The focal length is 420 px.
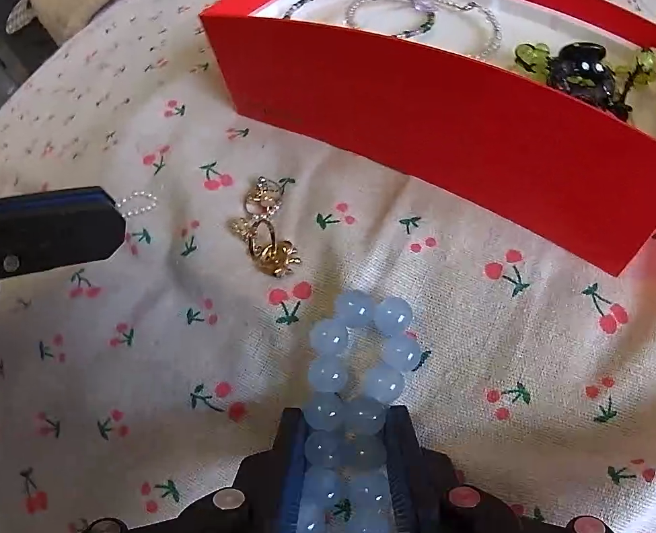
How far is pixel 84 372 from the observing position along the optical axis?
5.27 inches

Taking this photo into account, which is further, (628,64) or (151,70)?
(151,70)

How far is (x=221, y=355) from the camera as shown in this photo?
0.129 metres

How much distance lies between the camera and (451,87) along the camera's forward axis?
0.348 ft

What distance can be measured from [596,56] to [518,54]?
2.8 cm

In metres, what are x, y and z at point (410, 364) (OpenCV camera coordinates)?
(0.024, 0.028, 0.117)

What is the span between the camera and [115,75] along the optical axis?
0.244m

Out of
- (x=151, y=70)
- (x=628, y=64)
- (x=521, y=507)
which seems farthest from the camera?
(x=151, y=70)

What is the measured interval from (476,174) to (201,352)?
0.108 metres

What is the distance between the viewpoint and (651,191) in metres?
0.084

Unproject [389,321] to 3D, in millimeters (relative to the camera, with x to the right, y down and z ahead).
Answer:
(19, 16, 123)

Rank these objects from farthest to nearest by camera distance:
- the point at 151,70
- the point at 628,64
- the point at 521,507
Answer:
the point at 151,70, the point at 628,64, the point at 521,507

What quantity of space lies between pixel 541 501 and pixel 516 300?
0.061 meters

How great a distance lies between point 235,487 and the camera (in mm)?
78

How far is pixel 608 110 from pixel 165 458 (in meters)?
0.178

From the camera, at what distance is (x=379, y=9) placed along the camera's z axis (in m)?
0.154

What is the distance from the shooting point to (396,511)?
8.2 cm

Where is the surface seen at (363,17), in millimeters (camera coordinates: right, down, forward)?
(14, -106, 153)

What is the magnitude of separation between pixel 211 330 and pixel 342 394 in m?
0.050

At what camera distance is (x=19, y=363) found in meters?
0.137

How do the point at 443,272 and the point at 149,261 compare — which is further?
the point at 149,261

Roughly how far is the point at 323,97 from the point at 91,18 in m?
0.565
